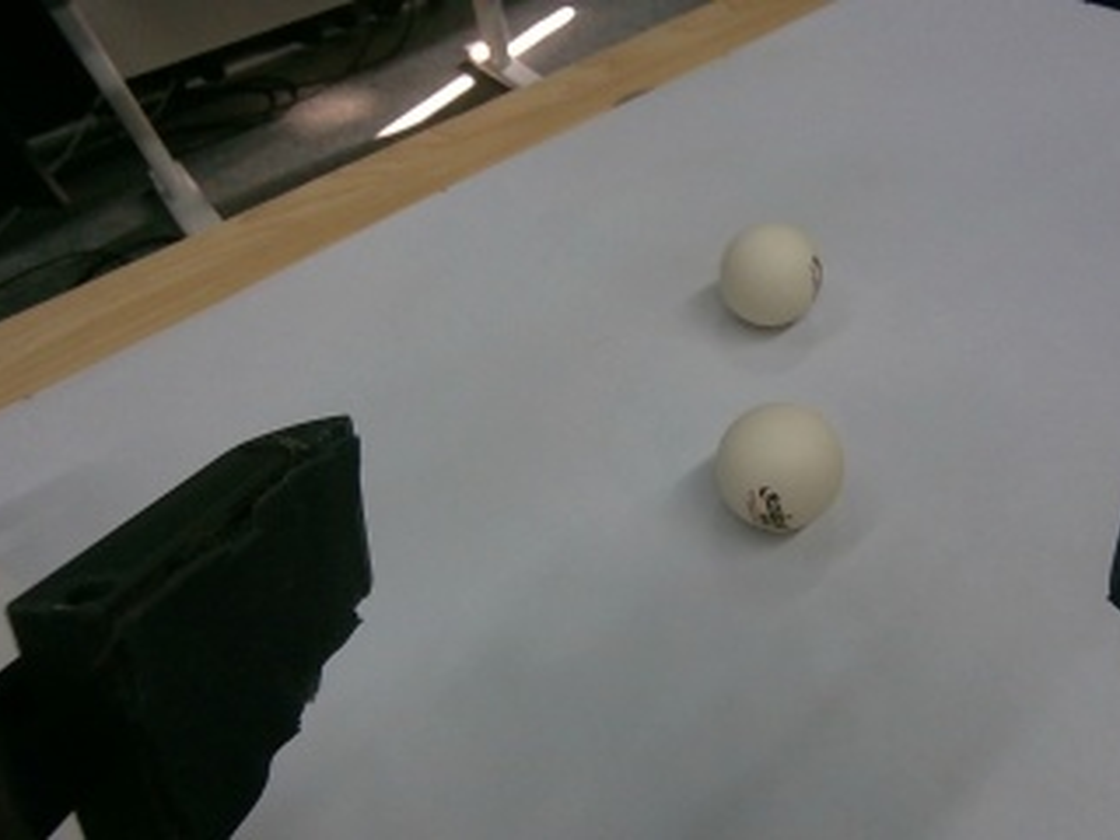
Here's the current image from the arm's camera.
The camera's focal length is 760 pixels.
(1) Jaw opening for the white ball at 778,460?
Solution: Approximately 3.8 cm.
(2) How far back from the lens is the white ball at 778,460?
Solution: Somewhere near 22.5 cm.
